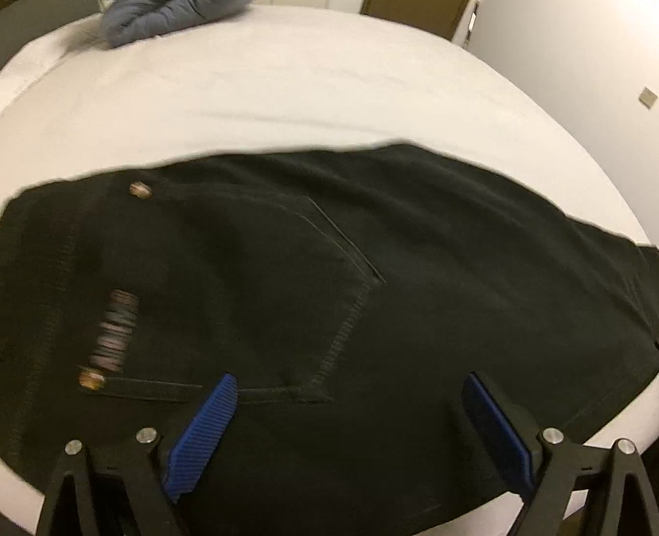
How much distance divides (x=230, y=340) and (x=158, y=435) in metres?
0.065

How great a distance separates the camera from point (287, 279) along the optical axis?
0.151m

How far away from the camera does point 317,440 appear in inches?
4.26

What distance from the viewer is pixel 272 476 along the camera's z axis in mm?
95

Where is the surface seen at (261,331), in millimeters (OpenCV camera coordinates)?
(-32, 29, 135)

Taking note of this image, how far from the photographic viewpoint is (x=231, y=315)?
0.138m

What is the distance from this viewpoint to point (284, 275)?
0.501ft

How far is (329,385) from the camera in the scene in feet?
0.409

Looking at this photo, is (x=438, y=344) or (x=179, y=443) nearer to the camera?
(x=179, y=443)

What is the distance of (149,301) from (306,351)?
84mm

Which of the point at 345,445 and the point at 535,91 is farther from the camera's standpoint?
the point at 535,91

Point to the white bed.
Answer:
[299,87]

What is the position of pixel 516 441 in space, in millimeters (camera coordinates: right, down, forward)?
(53, 49, 64)

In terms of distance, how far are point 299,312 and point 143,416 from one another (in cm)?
8.8

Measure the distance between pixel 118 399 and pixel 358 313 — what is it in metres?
0.123

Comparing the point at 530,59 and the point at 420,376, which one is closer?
the point at 420,376

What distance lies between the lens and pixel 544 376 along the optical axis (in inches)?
5.34

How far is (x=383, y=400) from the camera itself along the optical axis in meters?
0.123
